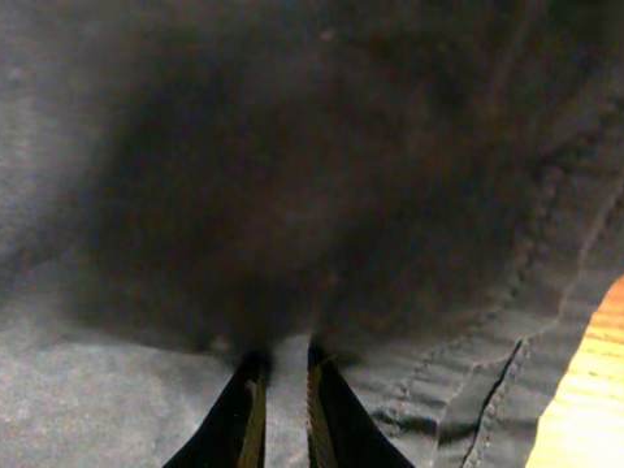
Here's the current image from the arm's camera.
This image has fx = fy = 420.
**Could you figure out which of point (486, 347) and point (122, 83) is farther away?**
Point (486, 347)

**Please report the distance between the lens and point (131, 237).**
8.3 centimeters

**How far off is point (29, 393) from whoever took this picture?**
9.5 centimeters

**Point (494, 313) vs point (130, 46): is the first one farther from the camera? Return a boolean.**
True

